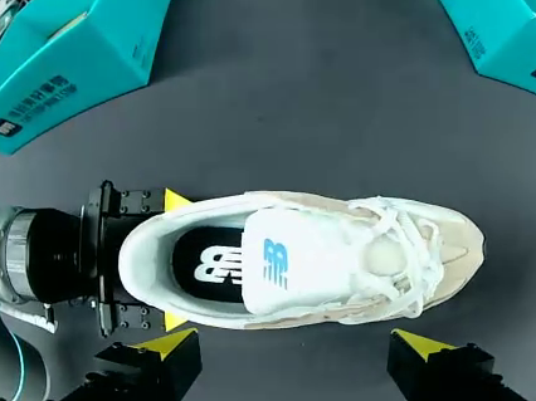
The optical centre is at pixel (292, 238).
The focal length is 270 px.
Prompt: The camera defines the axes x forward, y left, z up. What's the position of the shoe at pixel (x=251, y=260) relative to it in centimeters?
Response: (14.1, 2.4, -1.2)

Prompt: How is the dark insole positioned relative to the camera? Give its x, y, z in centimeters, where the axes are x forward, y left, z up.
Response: (20.2, 7.0, -1.4)

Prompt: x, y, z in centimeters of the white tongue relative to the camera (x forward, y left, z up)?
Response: (14.6, -0.3, -1.0)

